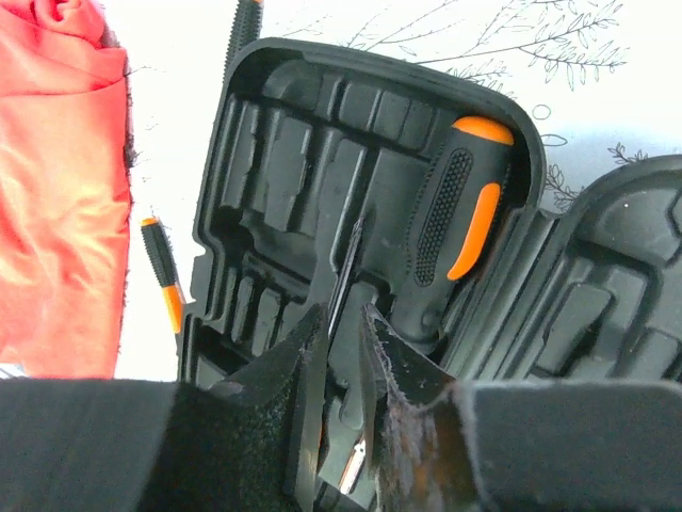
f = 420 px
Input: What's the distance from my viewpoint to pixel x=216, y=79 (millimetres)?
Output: 227 mm
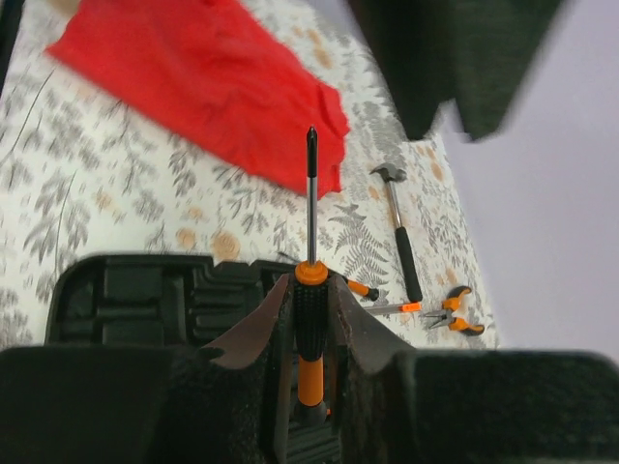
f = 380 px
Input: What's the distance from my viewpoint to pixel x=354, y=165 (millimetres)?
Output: 540 mm
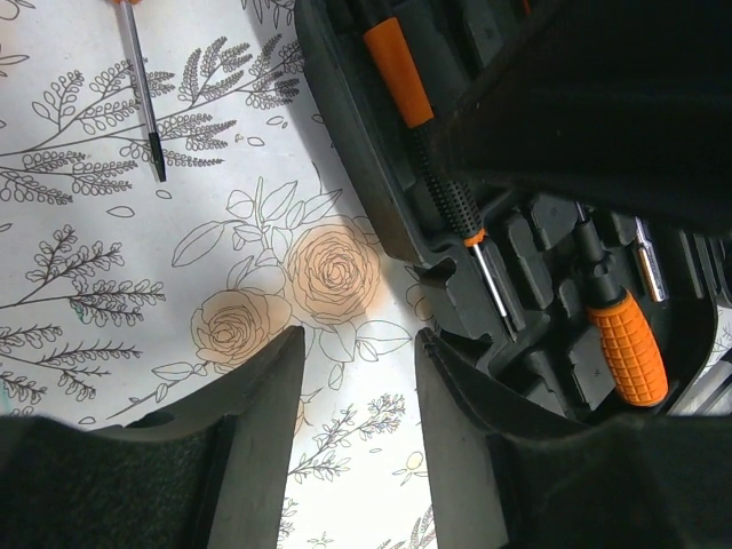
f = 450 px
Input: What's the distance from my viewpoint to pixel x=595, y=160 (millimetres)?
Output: 100 mm
